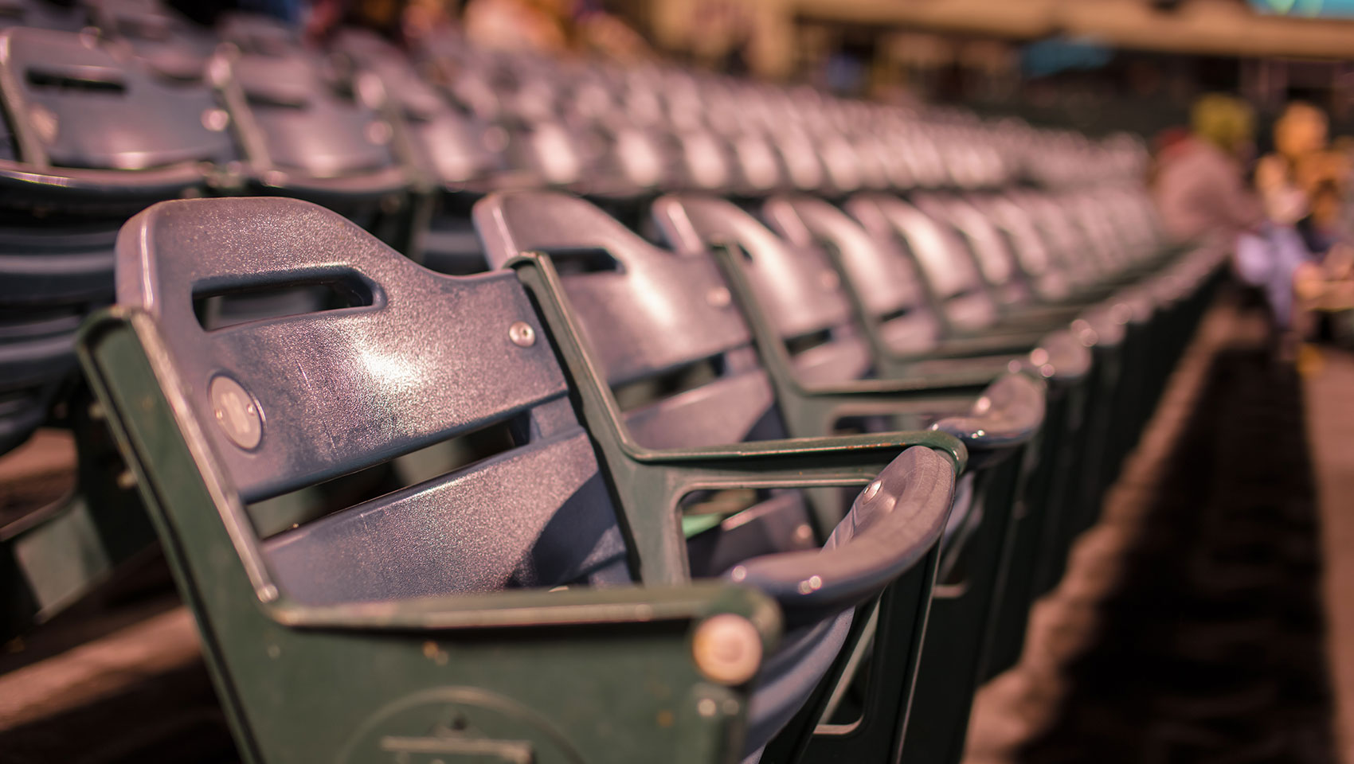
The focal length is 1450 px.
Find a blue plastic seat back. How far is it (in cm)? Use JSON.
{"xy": [374, 402], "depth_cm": 110.6}
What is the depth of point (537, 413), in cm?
125.2
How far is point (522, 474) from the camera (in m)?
1.20
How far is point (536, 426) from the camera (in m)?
1.25
